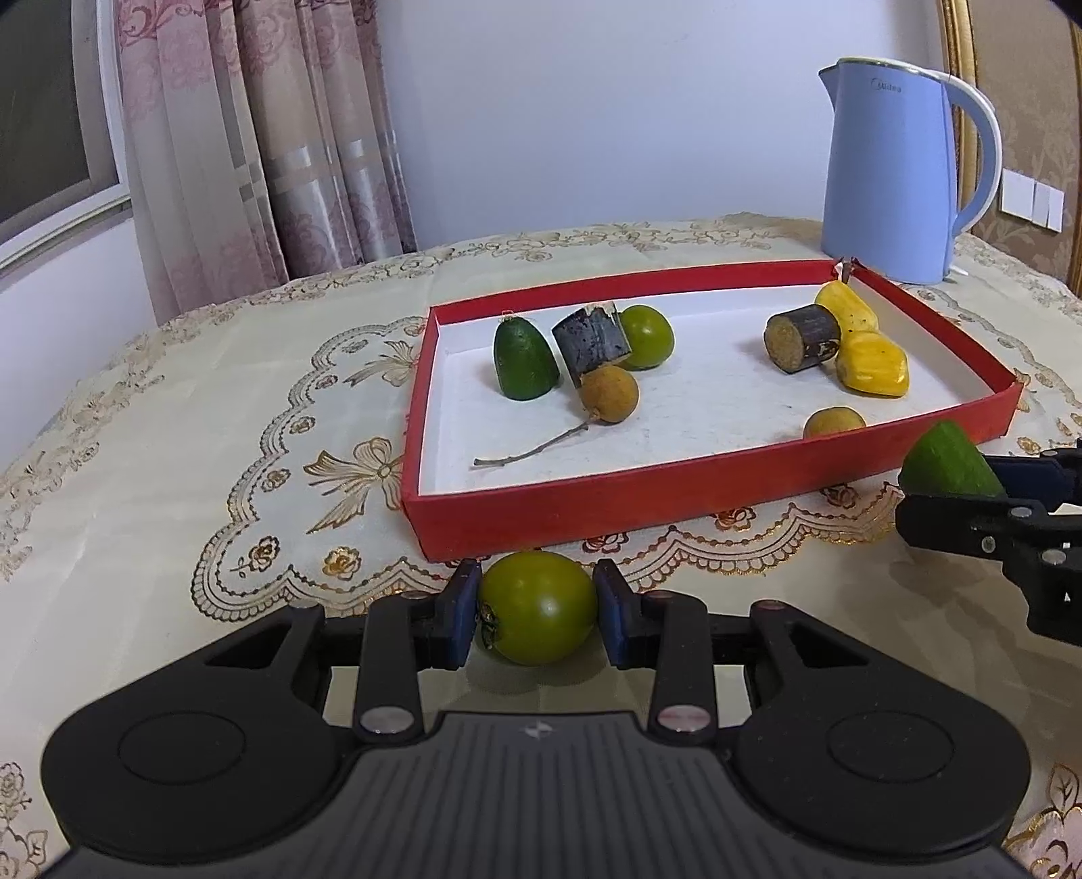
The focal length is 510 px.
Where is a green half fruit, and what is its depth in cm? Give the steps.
Pixel: (525, 359)
Edge pixels: (514, 316), (534, 398)
Span in pixels = √((534 - 514)² + (398 - 316)²) = 84 px
Real span ≈ 4.5 cm
Depth = focal length · real span / span in pixels = 510 · 4.5 / 84 = 27.3 cm
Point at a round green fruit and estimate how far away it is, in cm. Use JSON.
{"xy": [538, 606], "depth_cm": 13.0}
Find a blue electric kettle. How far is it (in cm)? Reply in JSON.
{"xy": [893, 170], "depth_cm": 34.1}
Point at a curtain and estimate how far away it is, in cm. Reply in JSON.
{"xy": [271, 136], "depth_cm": 67.8}
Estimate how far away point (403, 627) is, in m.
0.087
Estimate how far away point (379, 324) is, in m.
0.396
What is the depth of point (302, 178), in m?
0.744
